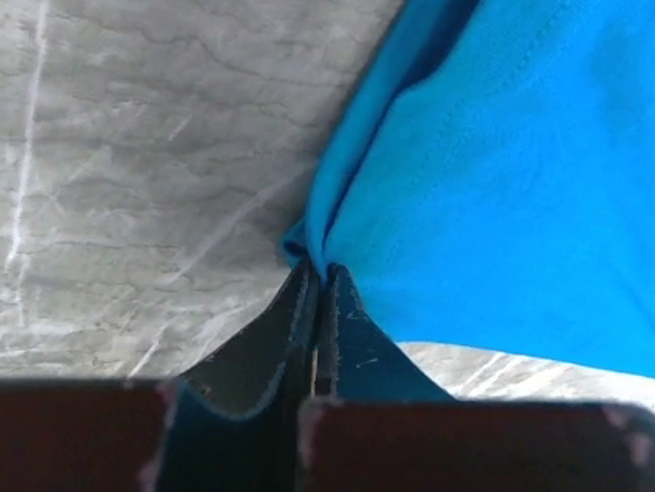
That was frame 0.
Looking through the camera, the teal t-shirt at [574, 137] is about 14.8 centimetres away.
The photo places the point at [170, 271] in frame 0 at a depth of 14.6 centimetres.
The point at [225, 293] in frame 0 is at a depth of 15.7 centimetres.
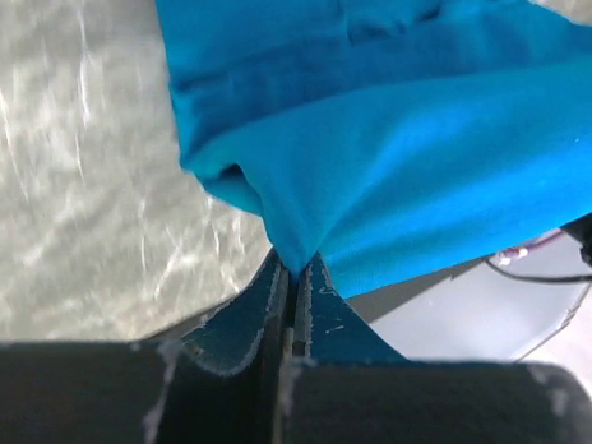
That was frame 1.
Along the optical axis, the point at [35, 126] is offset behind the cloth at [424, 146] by 3.2 centimetres.
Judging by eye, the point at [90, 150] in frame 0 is 11.6 centimetres from the camera.
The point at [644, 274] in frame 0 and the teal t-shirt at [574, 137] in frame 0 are 8.1 centimetres apart.
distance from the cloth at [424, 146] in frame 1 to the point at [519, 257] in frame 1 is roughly 45.5 centimetres
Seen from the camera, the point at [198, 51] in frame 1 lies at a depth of 20.7 centimetres.
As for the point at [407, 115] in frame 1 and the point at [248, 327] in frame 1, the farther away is the point at [407, 115] in frame 1.
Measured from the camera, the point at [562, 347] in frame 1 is 104.2 centimetres away.
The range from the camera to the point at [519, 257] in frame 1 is 56.0 centimetres.
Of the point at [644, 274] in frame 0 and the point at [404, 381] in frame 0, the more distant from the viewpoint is the point at [644, 274] in frame 0.
